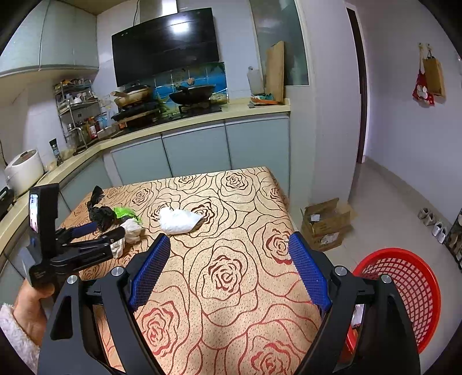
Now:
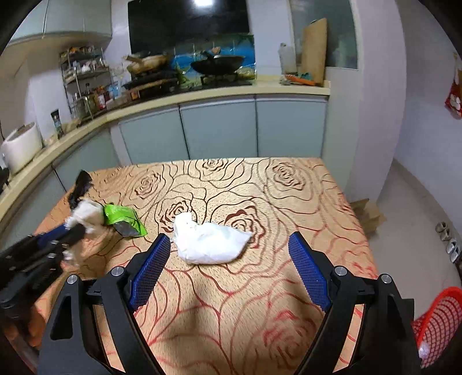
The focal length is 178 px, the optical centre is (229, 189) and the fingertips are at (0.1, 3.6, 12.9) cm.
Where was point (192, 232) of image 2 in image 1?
[169, 214]
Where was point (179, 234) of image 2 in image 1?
[162, 217]
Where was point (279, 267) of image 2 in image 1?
[220, 232]
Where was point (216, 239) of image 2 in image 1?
[182, 216]
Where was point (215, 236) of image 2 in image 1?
[182, 215]
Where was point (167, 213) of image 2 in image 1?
[155, 211]
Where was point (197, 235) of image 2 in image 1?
[172, 215]
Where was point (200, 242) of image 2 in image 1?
[173, 217]
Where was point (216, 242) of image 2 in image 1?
[182, 219]
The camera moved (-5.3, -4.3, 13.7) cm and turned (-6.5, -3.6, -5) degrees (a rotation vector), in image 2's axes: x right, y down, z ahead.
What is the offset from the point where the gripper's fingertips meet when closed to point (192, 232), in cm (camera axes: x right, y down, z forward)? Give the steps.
Match in image 1: (169, 214)
Lens distortion: small
Corrected for the turn = (169, 214) rotated by (6.5, 3.6, 5) degrees = (181, 189)
Shift in y = 189 − 232 = -43 px
Pixels from centre = 189 − 189 = 0 px
Depth = (focal length × move down − pixels from centre × move ahead) ÷ shift = (178 × (-4.3) − 0 × 13.7) ÷ (-43) = (-765.4 − 0) ÷ (-43) = -765.4 ÷ (-43) = 17.8 cm
Right of the camera ≈ -3.8 cm
Down from the camera ≈ 4.5 cm
From the fingertips = (right, down, depth) − fingertips = (-3.8, 4.5, 17.8) − (0.1, 3.6, 12.9) = (-3.9, 0.9, 4.9) cm
Is that point where the fingertips would close? no
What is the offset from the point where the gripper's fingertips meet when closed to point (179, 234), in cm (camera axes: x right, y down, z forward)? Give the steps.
Match in image 1: (162, 217)
Lens distortion: small
Corrected for the turn = (162, 217) rotated by (6.5, 3.6, 5) degrees = (174, 191)
Shift in y = 191 − 234 = -43 px
Pixels from centre = 191 − 189 = 2 px
Depth = (focal length × move down − pixels from centre × move ahead) ÷ shift = (178 × (-4.3) − 2 × 13.7) ÷ (-43) = (-765.4 − 27.4) ÷ (-43) = -792.8 ÷ (-43) = 18.4 cm
Right of the camera ≈ -5.4 cm
Down from the camera ≈ 4.9 cm
From the fingertips = (right, down, depth) − fingertips = (-5.4, 4.9, 18.4) − (0.1, 3.6, 12.9) = (-5.5, 1.3, 5.5) cm
Is that point where the fingertips would close? no
